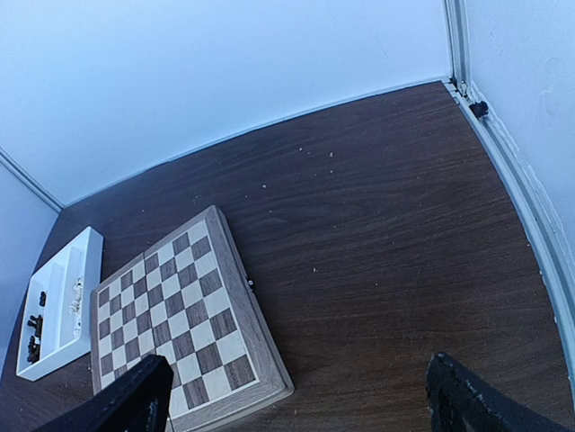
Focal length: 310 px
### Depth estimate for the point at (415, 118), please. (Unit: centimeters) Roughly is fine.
The camera is 43 centimeters from the point at (415, 118).

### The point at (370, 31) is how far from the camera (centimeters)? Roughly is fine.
About 44 centimeters.

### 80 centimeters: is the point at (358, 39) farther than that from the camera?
No.

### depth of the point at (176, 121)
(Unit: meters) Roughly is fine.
Maybe 0.60 meters.

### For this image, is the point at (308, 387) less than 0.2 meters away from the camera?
No.

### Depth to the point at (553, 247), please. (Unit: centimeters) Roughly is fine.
Close to 25 centimeters.

